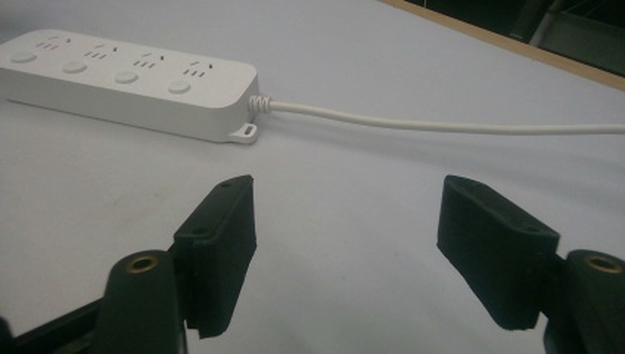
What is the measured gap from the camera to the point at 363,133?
25.9 centimetres

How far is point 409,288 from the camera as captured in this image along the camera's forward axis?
17.1cm

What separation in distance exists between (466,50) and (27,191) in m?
0.431

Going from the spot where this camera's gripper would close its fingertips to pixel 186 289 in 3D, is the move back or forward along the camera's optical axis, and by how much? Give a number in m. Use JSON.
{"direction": "back", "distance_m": 0.043}

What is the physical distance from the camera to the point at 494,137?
0.268m

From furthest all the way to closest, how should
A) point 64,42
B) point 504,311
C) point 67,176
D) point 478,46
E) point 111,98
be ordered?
point 478,46
point 64,42
point 111,98
point 67,176
point 504,311

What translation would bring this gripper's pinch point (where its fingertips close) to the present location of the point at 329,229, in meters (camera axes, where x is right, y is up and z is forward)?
(0.002, -0.025, 0.081)

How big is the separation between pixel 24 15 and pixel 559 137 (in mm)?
566

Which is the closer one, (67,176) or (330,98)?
(67,176)

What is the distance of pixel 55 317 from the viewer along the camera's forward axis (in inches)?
5.81

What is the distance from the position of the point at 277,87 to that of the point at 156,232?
0.562ft

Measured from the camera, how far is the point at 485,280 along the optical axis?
0.263 ft

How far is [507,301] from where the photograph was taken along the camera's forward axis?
73 mm

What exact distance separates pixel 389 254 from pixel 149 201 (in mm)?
149

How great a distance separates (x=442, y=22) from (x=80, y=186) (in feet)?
1.494

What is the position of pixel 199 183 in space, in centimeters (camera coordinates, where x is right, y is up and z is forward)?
(-7.4, -0.5, 21.0)

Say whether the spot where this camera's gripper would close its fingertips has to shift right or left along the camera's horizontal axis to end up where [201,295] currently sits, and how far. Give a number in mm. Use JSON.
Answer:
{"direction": "left", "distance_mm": 33}

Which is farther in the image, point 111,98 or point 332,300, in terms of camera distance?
point 111,98

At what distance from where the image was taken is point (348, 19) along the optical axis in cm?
41.8

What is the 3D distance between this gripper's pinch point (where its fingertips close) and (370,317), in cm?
8.1

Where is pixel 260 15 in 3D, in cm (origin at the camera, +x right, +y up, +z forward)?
(-6.7, 20.7, 41.0)

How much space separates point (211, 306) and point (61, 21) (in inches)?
17.32

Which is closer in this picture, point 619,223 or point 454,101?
point 619,223

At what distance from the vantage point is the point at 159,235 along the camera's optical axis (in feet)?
0.596

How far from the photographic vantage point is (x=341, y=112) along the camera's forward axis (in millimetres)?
241

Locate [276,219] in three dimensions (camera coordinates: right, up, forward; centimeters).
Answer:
(-2.2, -2.6, 19.6)

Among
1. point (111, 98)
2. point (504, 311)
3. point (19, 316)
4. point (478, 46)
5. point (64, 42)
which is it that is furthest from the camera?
point (478, 46)
